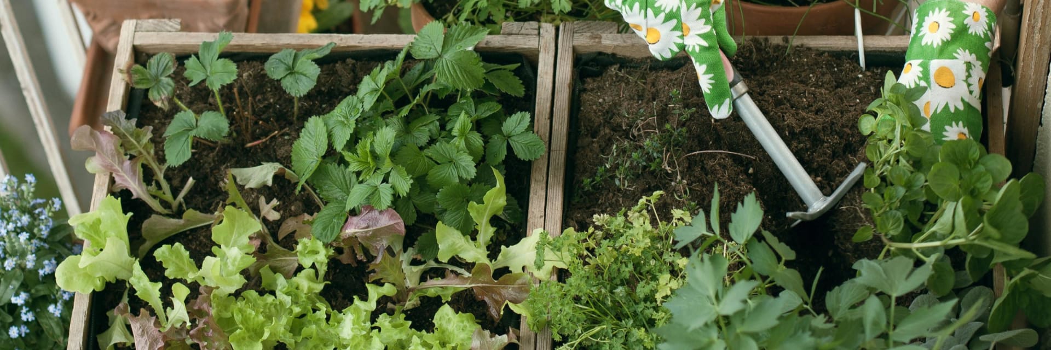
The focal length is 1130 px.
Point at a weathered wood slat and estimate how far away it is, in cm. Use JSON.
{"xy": [311, 42], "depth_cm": 116.6}
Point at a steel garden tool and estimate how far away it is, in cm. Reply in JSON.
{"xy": [787, 157], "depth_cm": 98.8}
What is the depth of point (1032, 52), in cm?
99.7
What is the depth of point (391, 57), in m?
1.170
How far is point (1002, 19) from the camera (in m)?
1.036
